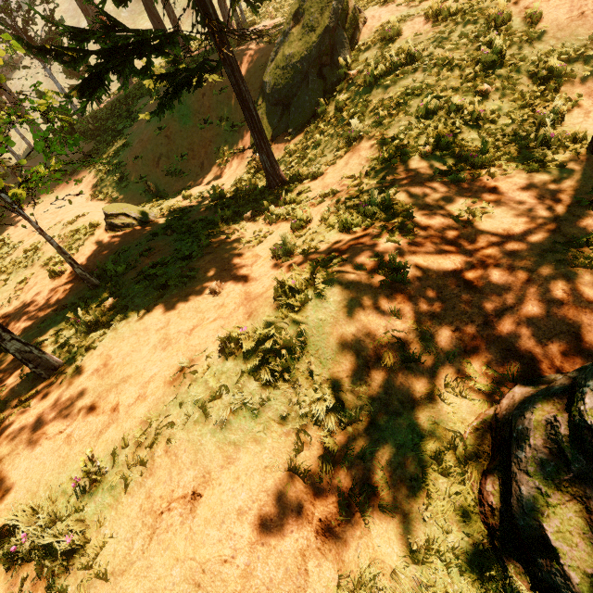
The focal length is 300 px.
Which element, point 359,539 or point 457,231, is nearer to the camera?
point 359,539

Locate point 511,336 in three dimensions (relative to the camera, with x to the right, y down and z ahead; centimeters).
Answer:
(281, 53, 387)

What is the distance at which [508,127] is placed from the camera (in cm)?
767

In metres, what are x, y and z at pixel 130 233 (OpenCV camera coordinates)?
(-6.13, -2.34, 10.93)

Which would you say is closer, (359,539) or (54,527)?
(359,539)

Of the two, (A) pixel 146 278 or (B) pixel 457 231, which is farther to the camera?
(A) pixel 146 278

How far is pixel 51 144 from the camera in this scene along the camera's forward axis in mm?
6750

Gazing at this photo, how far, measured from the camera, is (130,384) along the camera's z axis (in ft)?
16.6

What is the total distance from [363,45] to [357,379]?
1294cm

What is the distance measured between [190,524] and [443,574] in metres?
2.51

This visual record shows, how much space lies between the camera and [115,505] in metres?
3.55

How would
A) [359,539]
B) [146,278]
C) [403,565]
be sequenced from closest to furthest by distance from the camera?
[403,565]
[359,539]
[146,278]

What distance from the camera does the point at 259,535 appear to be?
307 cm

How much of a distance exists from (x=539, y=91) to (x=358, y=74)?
5819 mm

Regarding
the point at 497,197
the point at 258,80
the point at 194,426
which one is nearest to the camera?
the point at 194,426

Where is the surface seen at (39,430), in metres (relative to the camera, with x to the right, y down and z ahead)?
(-4.23, 2.20, 4.88)

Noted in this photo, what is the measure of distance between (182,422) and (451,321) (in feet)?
12.8

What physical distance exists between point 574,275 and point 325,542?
190 inches

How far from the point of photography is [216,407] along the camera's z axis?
395cm

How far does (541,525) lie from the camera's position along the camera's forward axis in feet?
7.30

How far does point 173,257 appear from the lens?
8.51 m

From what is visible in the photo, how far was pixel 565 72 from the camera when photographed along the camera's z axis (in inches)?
311

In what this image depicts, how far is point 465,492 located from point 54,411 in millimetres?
6248
